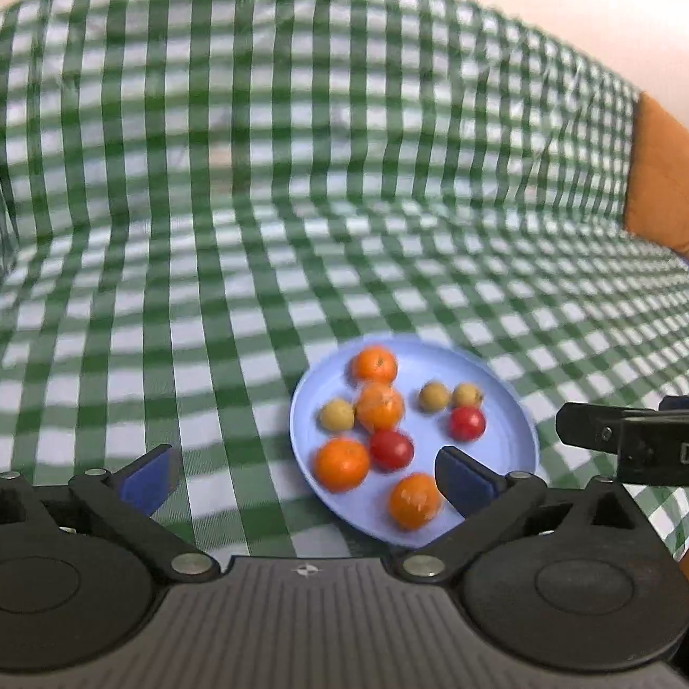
Comparing how far the light blue plate at (507, 445) and the green-and-white checked cloth at (221, 192) are from the camera, the nearer is the light blue plate.
A gripper closing on the orange at (342, 462) needs an opening of about 39 mm.
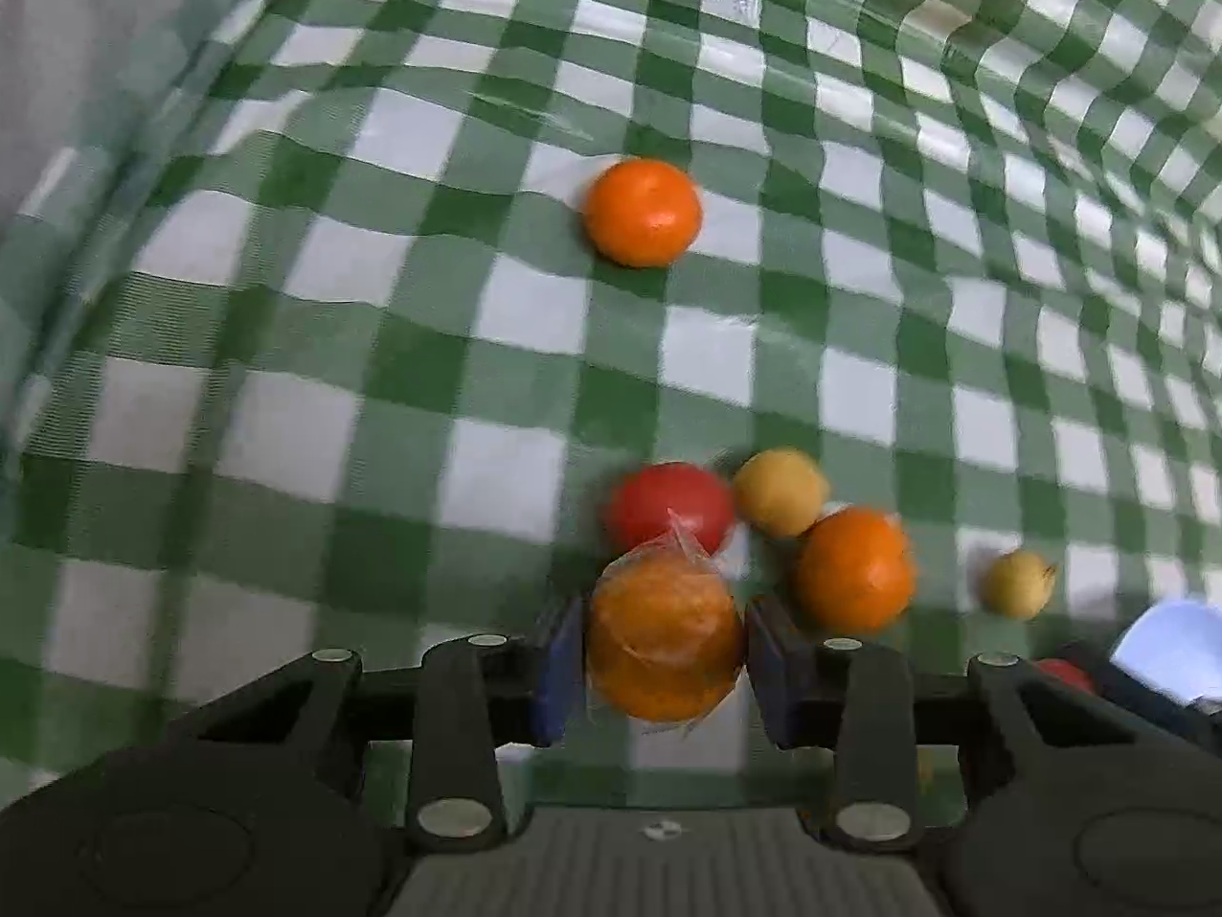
Comparing how far the red tomato at (674, 488) and the big orange at (642, 216) are from the camera, the nearer is the red tomato.
A gripper closing on the yellow fruit at (780, 488) needs an opening of about 27 mm.
